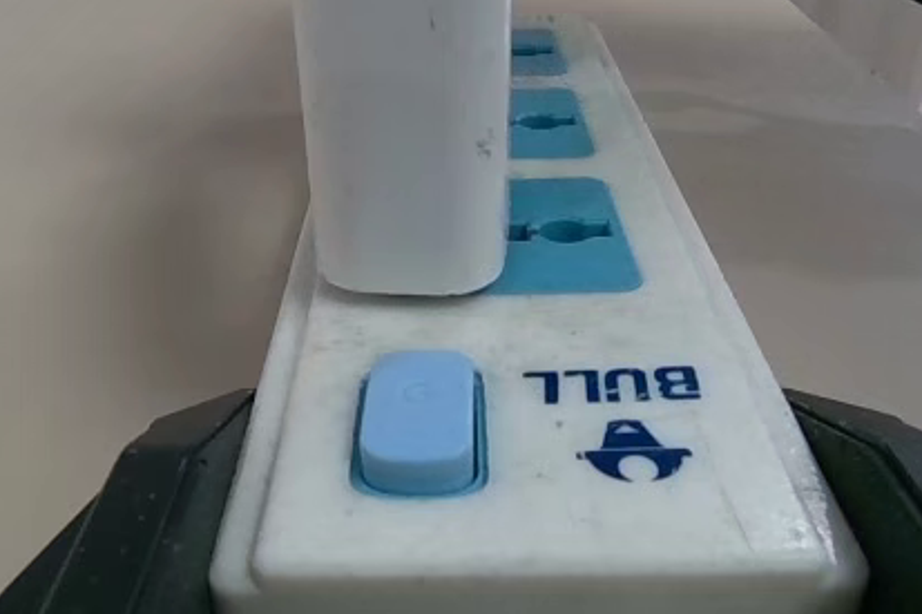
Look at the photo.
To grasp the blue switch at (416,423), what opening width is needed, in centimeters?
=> 1.2 cm
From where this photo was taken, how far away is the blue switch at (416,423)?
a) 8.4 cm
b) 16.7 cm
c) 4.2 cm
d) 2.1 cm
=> a)
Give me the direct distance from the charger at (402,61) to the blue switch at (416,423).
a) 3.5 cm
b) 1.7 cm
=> a)
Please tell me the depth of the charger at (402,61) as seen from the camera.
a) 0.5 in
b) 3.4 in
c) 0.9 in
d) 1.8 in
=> b)
